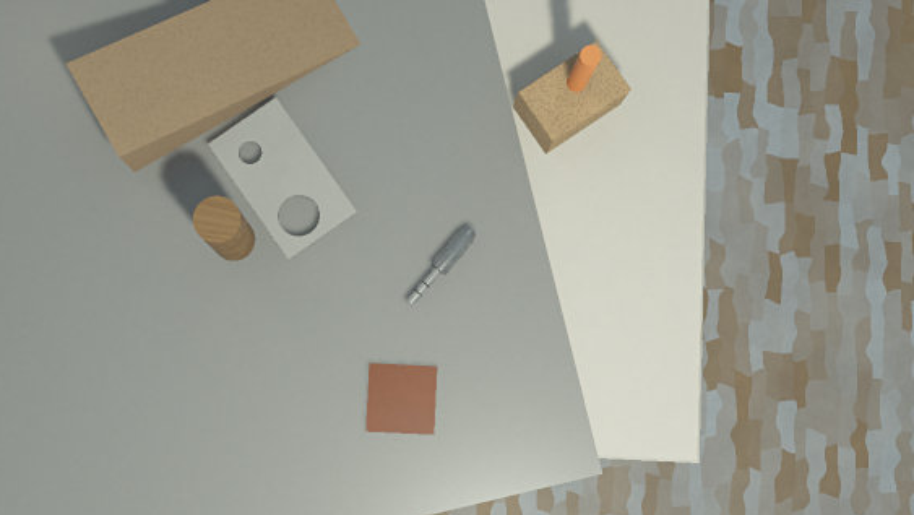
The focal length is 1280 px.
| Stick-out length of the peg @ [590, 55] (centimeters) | 6.1 |
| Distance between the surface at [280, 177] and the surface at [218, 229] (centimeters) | 9.3 |
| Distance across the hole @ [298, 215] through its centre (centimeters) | 2.8 |
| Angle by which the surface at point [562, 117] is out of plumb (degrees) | 90 |
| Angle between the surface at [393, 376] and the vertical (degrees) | 90 |
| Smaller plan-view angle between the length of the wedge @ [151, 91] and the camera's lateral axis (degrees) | 31 |
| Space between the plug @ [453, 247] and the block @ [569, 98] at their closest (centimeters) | 7.3 |
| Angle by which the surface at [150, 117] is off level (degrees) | 16 |
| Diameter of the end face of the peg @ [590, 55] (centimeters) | 1.3 |
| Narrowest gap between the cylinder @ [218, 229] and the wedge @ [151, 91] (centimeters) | 5.9 |
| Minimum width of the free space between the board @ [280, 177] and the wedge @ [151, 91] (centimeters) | 0.5 |
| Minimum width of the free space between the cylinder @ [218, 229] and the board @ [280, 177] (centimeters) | 0.8 |
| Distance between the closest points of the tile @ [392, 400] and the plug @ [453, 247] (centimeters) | 3.9 |
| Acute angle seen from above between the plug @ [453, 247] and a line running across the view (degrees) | 50 |
